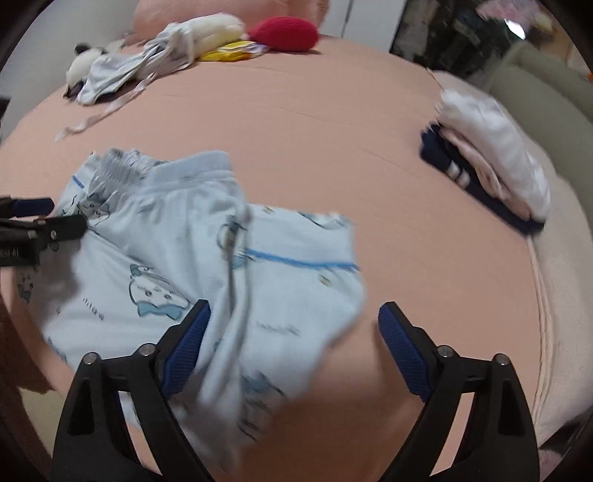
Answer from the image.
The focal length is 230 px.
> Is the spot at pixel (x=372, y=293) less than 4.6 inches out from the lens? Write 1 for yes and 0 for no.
0
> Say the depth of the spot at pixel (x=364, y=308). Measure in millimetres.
148 millimetres
